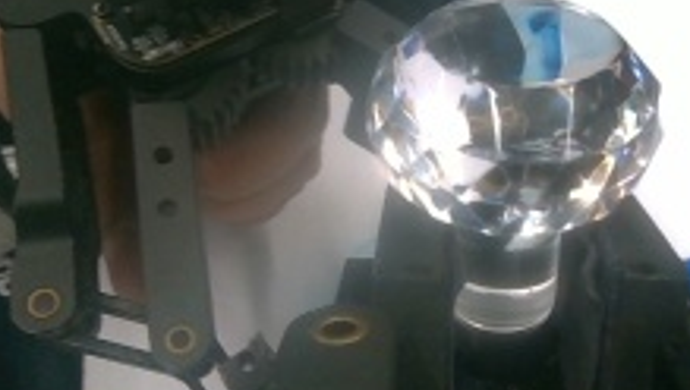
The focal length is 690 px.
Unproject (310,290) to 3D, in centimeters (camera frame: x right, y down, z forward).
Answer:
(-1.1, 3.3, 24.0)

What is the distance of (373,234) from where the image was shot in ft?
0.835

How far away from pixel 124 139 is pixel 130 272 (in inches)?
1.01

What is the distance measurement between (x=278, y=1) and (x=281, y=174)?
0.058 metres

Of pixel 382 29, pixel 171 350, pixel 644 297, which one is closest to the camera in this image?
pixel 644 297

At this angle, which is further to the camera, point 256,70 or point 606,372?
point 256,70

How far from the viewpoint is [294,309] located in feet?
0.771

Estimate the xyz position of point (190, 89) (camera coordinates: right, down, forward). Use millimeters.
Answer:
(-29, -20, 137)

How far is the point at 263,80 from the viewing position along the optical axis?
0.151 m

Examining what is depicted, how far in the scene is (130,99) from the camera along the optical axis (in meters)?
0.136

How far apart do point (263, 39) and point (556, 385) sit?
86 mm

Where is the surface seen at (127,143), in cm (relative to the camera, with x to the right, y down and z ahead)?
(-4.1, -1.0, 14.0)

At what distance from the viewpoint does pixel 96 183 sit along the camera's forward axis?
136 mm

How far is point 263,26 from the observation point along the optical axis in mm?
134

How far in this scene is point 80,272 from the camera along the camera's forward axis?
0.122 meters

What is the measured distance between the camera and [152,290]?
12.3 centimetres

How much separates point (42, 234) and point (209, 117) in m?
0.038

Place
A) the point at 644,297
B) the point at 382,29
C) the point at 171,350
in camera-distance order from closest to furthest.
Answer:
the point at 644,297, the point at 171,350, the point at 382,29

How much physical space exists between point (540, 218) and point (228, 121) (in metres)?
0.093

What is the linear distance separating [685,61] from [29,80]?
11.38 inches

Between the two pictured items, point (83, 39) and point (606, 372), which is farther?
point (83, 39)

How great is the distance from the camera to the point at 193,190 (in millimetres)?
128
